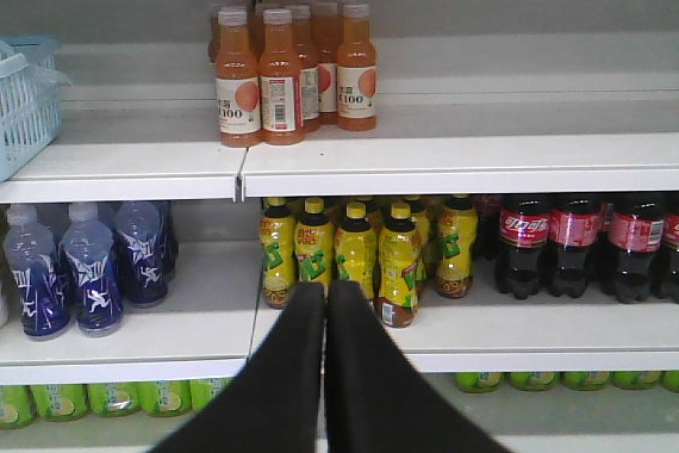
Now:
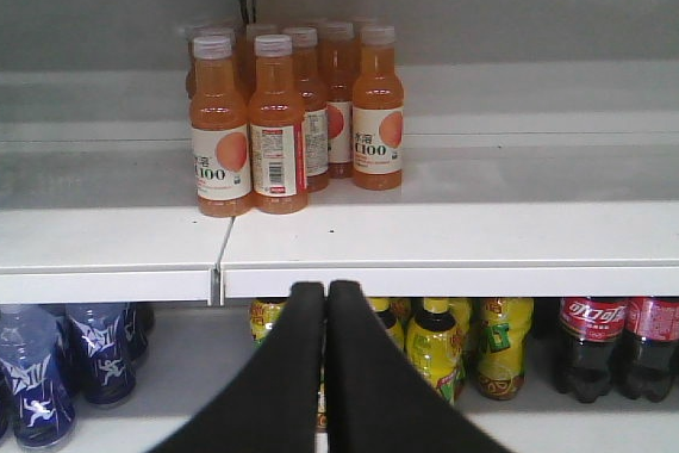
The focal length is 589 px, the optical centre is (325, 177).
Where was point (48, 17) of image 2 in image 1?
[97, 0]
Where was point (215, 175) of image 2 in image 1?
[234, 114]
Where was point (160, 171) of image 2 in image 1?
[187, 120]
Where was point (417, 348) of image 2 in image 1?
[386, 245]
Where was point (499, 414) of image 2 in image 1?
[453, 307]
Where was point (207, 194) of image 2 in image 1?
[228, 129]
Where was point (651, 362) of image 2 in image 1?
[569, 264]
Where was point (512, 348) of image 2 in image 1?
[462, 254]
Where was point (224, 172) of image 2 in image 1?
[241, 112]
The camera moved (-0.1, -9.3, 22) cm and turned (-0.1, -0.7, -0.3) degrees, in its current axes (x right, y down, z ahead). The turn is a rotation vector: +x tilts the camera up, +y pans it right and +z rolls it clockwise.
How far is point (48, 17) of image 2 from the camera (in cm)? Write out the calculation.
Same point in image 1: (97, 0)
Lens distortion: small
Corrected for the turn = (97, 0) rotated by (0.1, 0.7, 0.3) degrees = (106, -1)
Shift in x = 106 - 48 = 58 px
Pixels from centre = 106 - 325 = -219 px
Depth = (focal length * move right - pixels from centre * move ahead) / shift = (589 * (-0.1) - (-219) * 22) / 58 = (-58.9 - (-4818)) / 58 = 4759.1 / 58 = 82.1 cm
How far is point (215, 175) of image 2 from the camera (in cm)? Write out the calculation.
Same point in image 1: (234, 114)
Lens distortion: small
Corrected for the turn = (234, 114) rotated by (0.1, 0.7, 0.3) degrees = (242, 113)
Shift in y = 113 - 175 = -62 px
Pixels from centre = 113 - 177 = -64 px
Depth = (focal length * move down - pixels from centre * move ahead) / shift = (589 * (-9.3) - (-64) * 22) / (-62) = (-5477.7 - (-1408)) / (-62) = -4069.7 / (-62) = 65.6 cm
